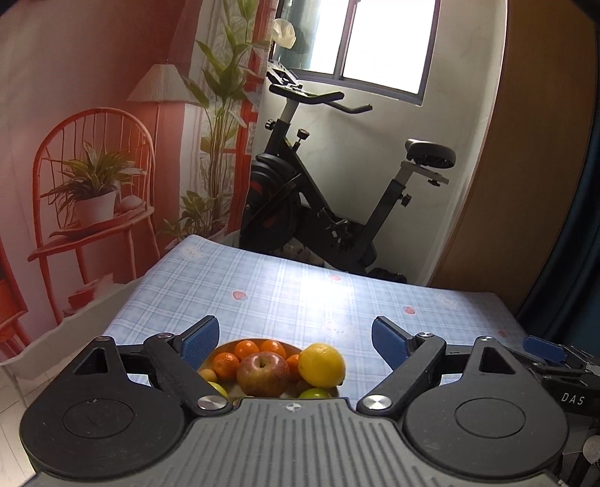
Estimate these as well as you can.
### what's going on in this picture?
a two-fingered gripper is facing a table with a checked cloth and some fruit on it, with an exercise bike by the window and a backdrop printed with a chair and plants behind.

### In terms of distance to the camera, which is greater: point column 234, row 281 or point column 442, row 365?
point column 234, row 281

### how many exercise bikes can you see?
just one

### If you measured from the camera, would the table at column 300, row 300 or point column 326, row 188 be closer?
the table at column 300, row 300

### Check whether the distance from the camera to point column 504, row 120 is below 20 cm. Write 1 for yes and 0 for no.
0

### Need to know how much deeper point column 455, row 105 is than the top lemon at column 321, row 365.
70.5 cm

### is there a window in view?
yes, there's a bright window at the top of the picture.

